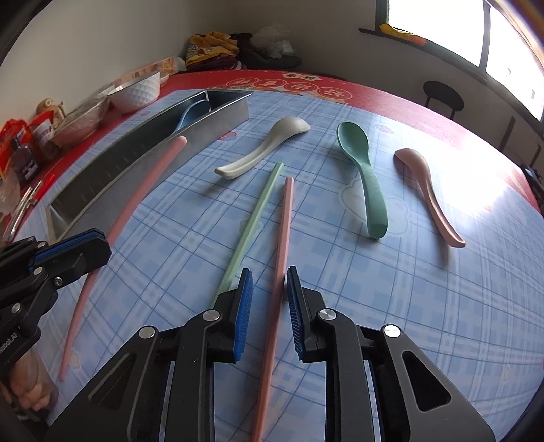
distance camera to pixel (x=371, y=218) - 0.139 m
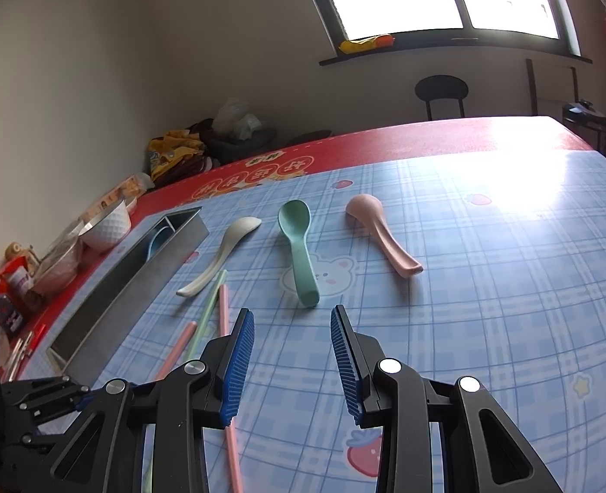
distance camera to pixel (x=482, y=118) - 0.423 m
